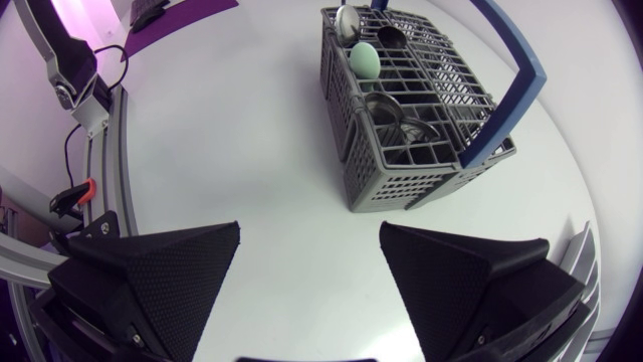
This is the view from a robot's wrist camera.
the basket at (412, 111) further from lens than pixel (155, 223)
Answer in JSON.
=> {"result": false}
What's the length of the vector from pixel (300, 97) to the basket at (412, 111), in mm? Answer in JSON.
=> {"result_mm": 190}
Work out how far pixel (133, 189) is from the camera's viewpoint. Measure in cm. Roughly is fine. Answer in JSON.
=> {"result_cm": 25}
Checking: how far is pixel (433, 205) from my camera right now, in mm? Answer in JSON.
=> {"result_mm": 249}
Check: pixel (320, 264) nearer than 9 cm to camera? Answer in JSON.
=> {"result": false}
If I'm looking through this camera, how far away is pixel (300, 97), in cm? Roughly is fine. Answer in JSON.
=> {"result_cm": 31}
